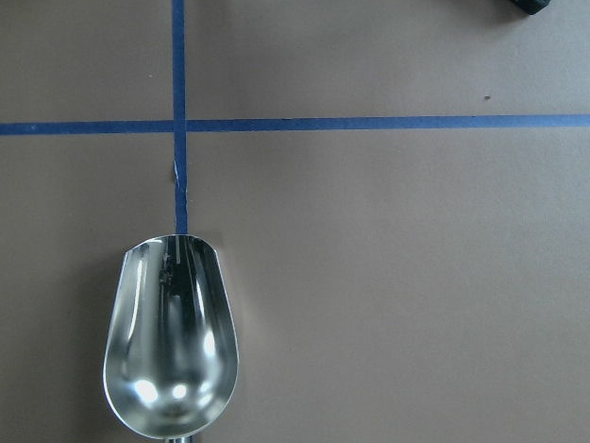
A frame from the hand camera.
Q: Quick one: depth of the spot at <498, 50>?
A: 370 millimeters
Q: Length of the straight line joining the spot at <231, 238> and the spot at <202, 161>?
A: 68 millimeters
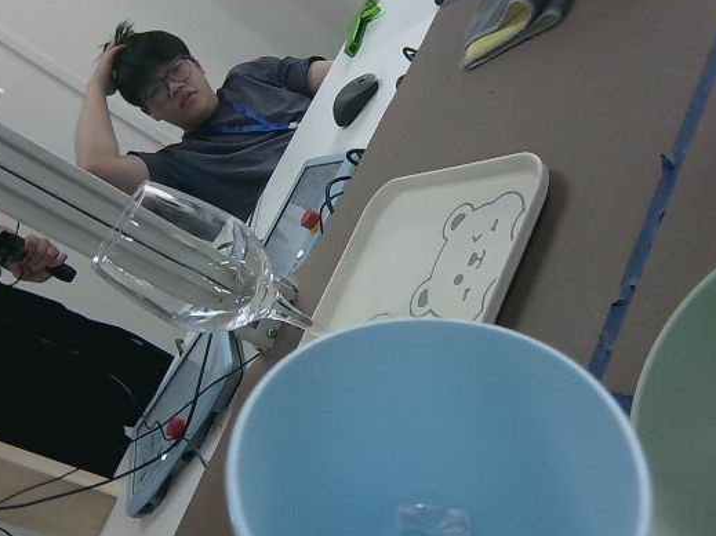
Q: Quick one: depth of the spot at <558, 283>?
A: 353 millimeters
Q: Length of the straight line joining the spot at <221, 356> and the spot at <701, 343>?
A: 823 millimeters
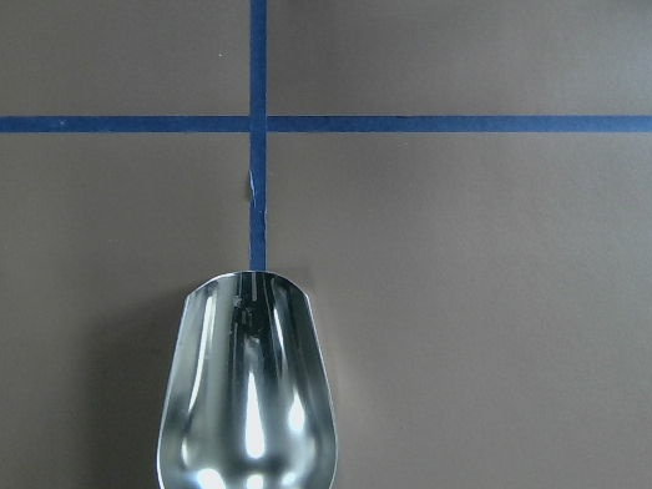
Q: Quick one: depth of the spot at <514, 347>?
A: 352 millimeters
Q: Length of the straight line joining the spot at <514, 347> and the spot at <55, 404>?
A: 282 millimeters
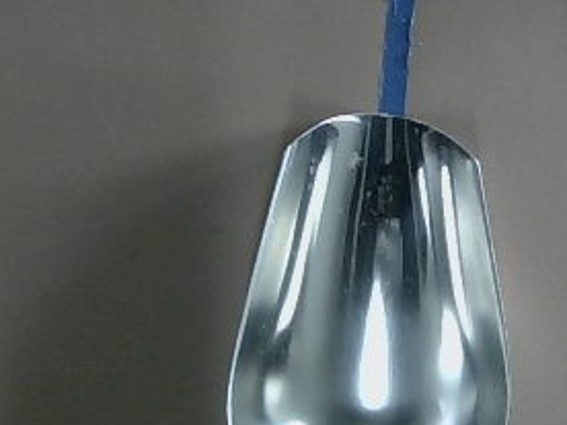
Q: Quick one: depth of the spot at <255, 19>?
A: 352 millimeters
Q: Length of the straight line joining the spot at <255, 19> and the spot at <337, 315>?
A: 113 millimeters
